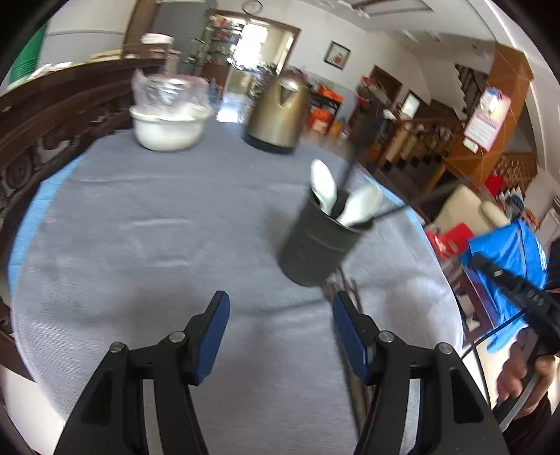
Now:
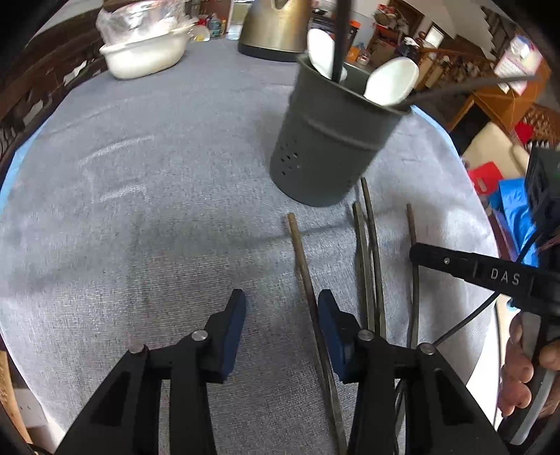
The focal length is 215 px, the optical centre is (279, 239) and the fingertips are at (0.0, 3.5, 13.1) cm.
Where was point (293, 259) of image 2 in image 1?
[291, 324]
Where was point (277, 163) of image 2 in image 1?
[285, 258]
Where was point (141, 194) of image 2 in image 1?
[187, 268]
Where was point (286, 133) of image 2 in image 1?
[294, 240]
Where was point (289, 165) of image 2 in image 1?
[294, 260]
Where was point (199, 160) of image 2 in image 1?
[227, 247]
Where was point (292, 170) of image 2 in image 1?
[294, 262]
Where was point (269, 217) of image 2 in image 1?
[279, 294]
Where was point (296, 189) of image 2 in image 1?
[298, 275]
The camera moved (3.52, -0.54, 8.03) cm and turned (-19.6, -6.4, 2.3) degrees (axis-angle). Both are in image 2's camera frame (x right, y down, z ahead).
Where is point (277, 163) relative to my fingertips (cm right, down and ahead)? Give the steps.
Same point in image 1: (285, 258)
Lens distortion: small
Corrected for the turn = (285, 258) rotated by (19.6, 6.4, -2.3) degrees = (309, 182)
Parallax in x = 309 − 277 = 32 px
Pixels from centre = 309 − 279 = 30 px
Depth = (focal length × move right − pixels from centre × move ahead) / parallax = (215 × 3.52 − 30 × 8.03) / 32 = (756.8 − 240.9) / 32 = 515.9 / 32 = 16.1 cm
Right of the camera ≈ -0.1 cm
Down from the camera ≈ -5.9 cm
From the fingertips = (right, down, depth) − fingertips = (-0.1, -5.9, 16.1) − (0.0, 3.5, 13.1) = (-0.1, -9.4, 3.0) cm
If I closed now, would that point be between the fingertips? no
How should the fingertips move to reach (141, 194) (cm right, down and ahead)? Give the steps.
Same point in image 1: (187, 268)
Lens distortion: too large to triangulate
Depth by eye ≈ 14.4 cm
Right of the camera ≈ -11.0 cm
Down from the camera ≈ -3.7 cm
From the fingertips = (right, down, depth) − fingertips = (-11.0, -3.7, 14.4) − (0.0, 3.5, 13.1) = (-11.0, -7.2, 1.3) cm
If I closed now, would that point be between the fingertips? no
